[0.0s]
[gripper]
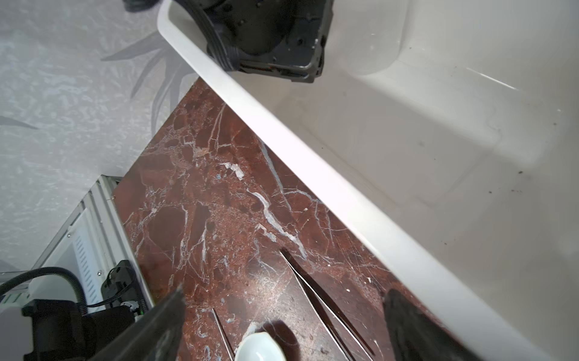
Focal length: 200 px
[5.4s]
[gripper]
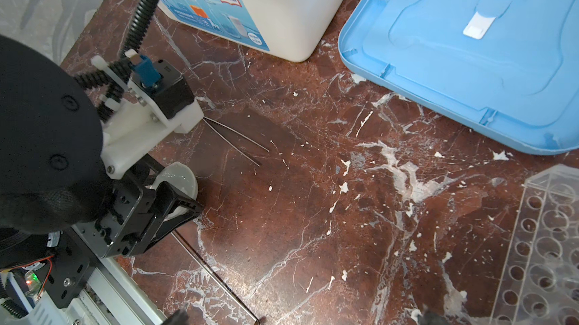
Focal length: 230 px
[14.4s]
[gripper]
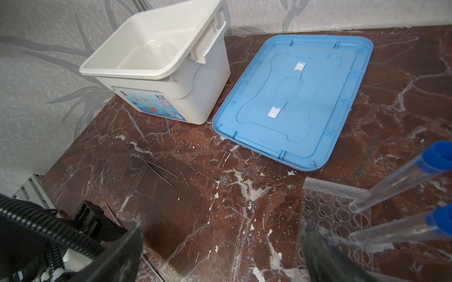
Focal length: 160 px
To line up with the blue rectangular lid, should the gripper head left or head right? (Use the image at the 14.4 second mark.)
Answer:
right
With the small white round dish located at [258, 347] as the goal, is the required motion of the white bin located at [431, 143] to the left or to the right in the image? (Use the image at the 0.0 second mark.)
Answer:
left
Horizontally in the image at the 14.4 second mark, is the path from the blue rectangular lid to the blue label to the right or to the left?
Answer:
left
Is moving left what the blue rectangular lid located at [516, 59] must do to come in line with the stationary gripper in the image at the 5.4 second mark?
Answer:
yes
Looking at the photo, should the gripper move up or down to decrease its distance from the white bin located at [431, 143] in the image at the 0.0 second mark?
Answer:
up
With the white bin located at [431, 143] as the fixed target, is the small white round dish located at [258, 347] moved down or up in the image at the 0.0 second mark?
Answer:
up
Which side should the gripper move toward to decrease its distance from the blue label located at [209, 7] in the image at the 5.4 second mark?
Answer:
left
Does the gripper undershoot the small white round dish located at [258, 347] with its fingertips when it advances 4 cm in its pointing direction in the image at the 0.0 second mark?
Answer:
yes
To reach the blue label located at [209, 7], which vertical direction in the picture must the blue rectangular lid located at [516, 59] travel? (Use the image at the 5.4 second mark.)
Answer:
up
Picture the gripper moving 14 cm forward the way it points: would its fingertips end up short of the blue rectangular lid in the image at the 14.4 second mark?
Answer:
yes
